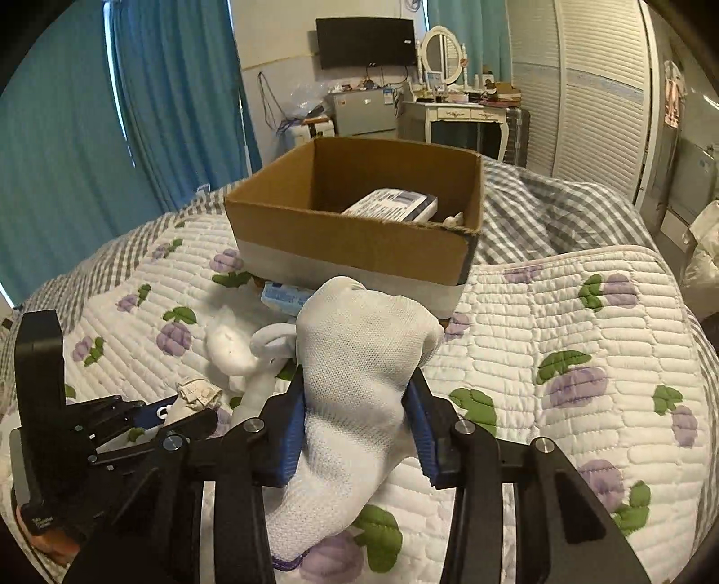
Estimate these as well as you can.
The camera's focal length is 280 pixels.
Determine the additional camera distance of the grey checked blanket at (539,216) over the white sock at (360,360).
A) 21 centimetres
B) 6 centimetres
C) 11 centimetres
D) 39 centimetres
A
For this photo, is the blue-and-white packet at (391,207) or the cardboard box at (355,243) closer to the camera?
A) the cardboard box
B) the blue-and-white packet
A
camera distance: the spot at pixel (414,466) less than the spot at pixel (210,300)?
A) No
B) Yes
B
Determine the distance from the white sock at (360,360) to the grey checked blanket at (539,216).
A) 106 centimetres
B) 61 centimetres
C) 183 centimetres
D) 35 centimetres
D
What distance separates the spot at pixel (514,157) from the camera?
A) 182 centimetres
B) 270 centimetres
A
Are the camera and the spot at pixel (299,265) separated by more than 17 centimetres?
A) No
B) Yes
B
